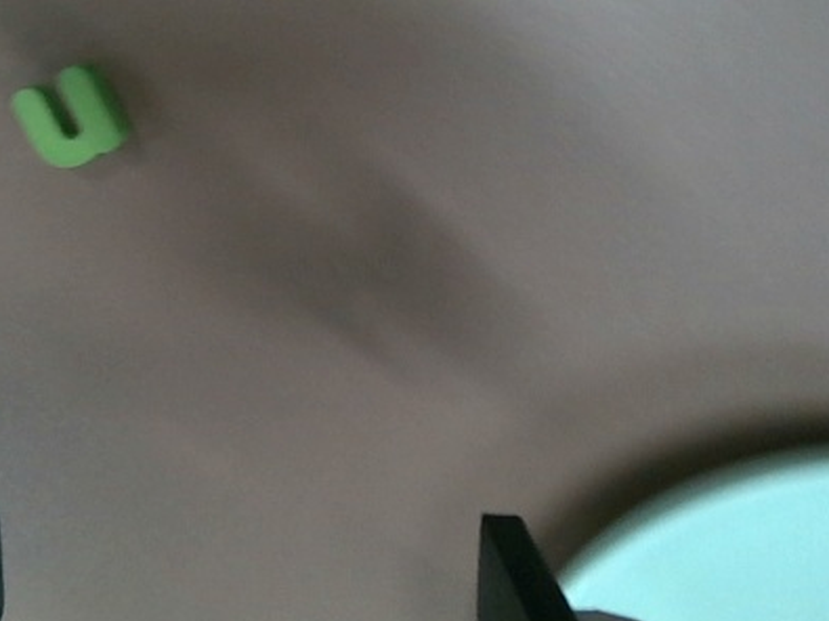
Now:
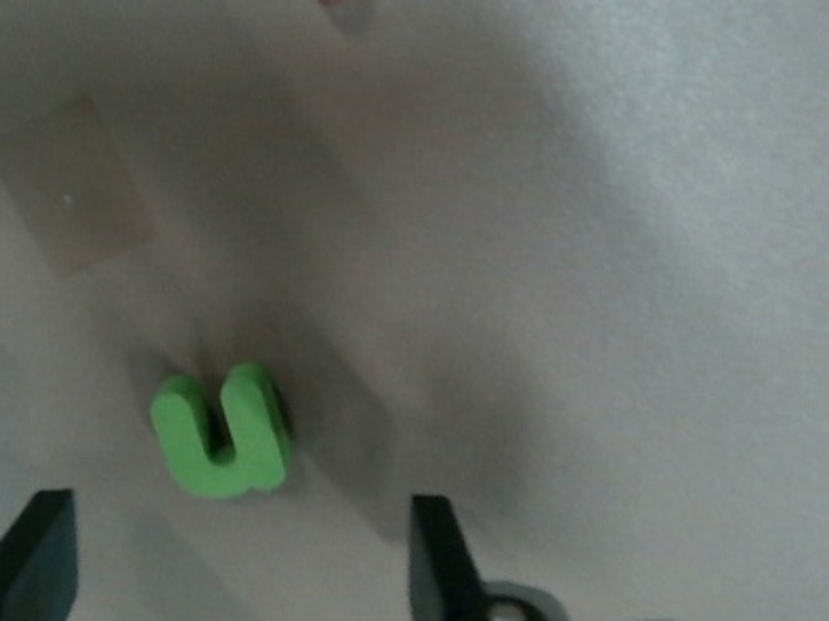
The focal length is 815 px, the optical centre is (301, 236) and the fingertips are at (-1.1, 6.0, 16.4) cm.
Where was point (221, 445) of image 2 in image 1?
[75, 130]
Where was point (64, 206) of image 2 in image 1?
out of view
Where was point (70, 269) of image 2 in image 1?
out of view
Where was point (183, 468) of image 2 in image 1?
[46, 147]
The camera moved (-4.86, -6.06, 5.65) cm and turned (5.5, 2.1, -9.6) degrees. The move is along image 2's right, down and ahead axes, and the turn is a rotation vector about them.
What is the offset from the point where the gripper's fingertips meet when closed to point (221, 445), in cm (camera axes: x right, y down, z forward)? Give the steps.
Same point in image 1: (75, 130)
Lens distortion: small
With the camera's turn undone = (75, 130) rotated by (-5.5, -2.1, 9.6) degrees = (59, 169)
Disparity in y = 169 - 445 = -276 px
Pixels from centre = 169 - 236 = -67 px
Depth = (focal length * move down - pixels from centre * move ahead) / disparity = (815 * (-6.06) - (-67) * 5.65) / (-276) = (-4938.9 - (-378.55)) / (-276) = -4560.35 / (-276) = 16.5 cm
Right of the camera = (x - centre x) * depth / focal length = (221 - 301) * 16.5 / 815 = -1.6 cm
Down from the camera = (y - centre y) * depth / focal length = (445 - 236) * 16.5 / 815 = 4.2 cm
From the fingertips = (right, down, depth) - fingertips = (-1.6, 4.2, 16.5) - (-1.1, 6.0, 16.4) = (-0.5, -1.8, 0.1) cm
Between the fingers? maybe
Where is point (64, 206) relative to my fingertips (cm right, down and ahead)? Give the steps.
Same point in image 1: out of view, so can't triangulate
Depth by eye: about 15.5 cm
Right of the camera = (x - centre x) * depth / focal length = (64 - 301) * 15.5 / 815 = -4.5 cm
Down from the camera = (y - centre y) * depth / focal length = (206 - 236) * 15.5 / 815 = -0.6 cm
From the fingertips = (right, down, depth) - fingertips = (-4.5, -0.6, 15.5) - (-1.1, 6.0, 16.4) = (-3.4, -6.6, -0.9) cm
Between the fingers? no
